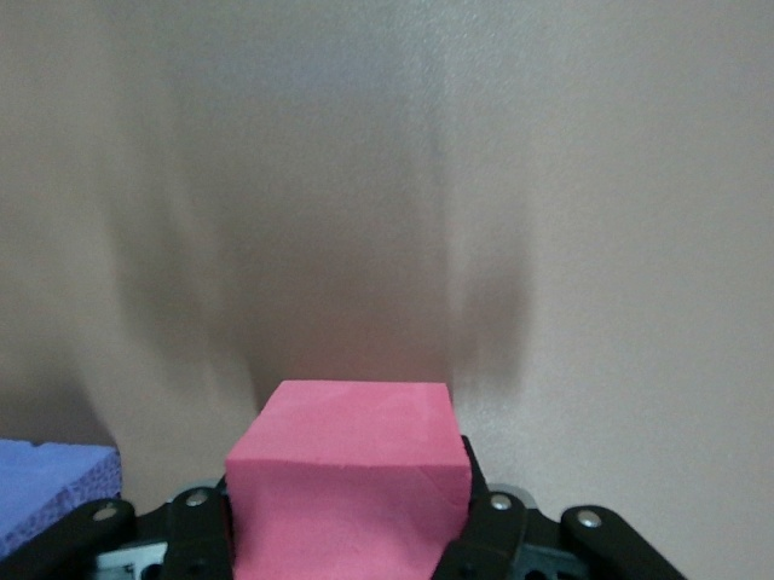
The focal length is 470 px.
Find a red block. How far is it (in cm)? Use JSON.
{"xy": [347, 476], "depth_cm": 11.3}
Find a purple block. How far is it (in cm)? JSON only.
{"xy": [50, 477], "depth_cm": 15.8}
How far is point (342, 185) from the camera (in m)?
0.158
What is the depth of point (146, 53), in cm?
15.4
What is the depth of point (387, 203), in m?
0.159
